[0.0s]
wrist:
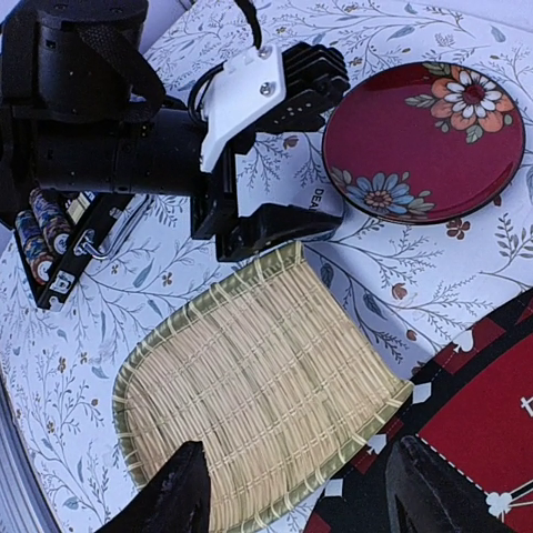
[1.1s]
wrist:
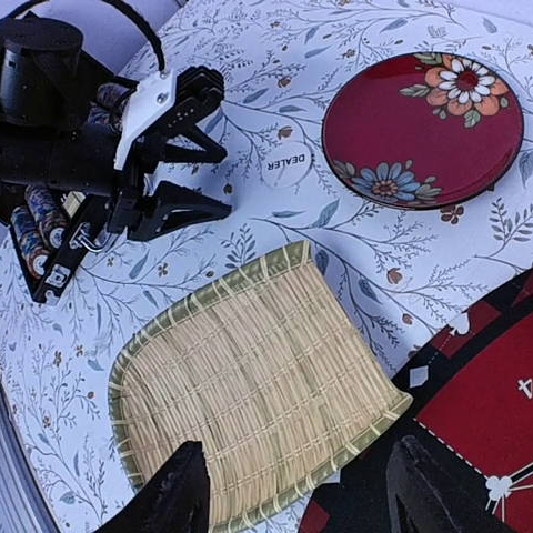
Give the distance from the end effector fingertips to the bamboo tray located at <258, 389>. 162 millimetres
